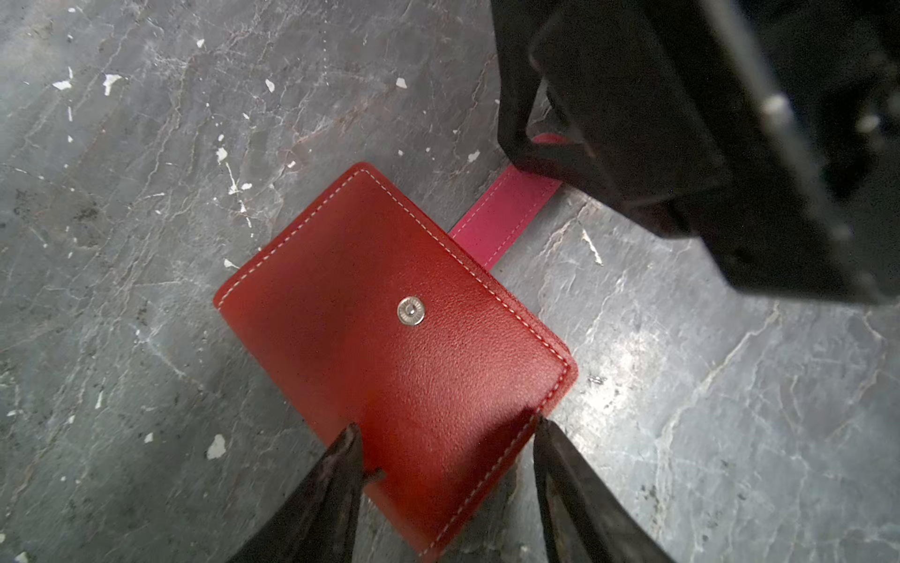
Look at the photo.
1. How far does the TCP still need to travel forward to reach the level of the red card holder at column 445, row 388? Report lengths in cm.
About 1.1 centimetres
